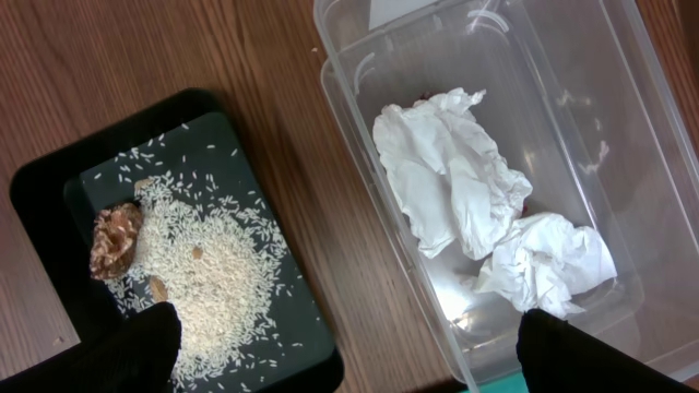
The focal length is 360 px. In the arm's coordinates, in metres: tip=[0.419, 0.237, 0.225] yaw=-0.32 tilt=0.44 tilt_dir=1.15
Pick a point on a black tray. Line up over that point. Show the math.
Black tray: pixel (59, 195)
Going straight down, the gripper lands at: (338, 229)
Offset right in the image ≈ -0.249 m
Offset up in the image ≈ 0.028 m
Image right, in the arm's axes = (cos(yaw), sin(yaw)) = (cos(-0.32), sin(-0.32)) = (0.949, -0.315)
Image up, in the arm's axes = (-sin(yaw), cos(yaw)) = (0.315, 0.949)
Move = offset right · image right + offset up · image up = -0.249 · (0.949, -0.315) + 0.028 · (0.315, 0.949) = (-0.227, 0.105) m
Goal = tip + move = (0.419, 0.237) + (-0.227, 0.105) = (0.192, 0.342) m
Distance to move = √((-0.227)² + 0.105²) = 0.250 m
Lined up before moving (within 0.02 m)? 0.250 ≥ 0.02, so no
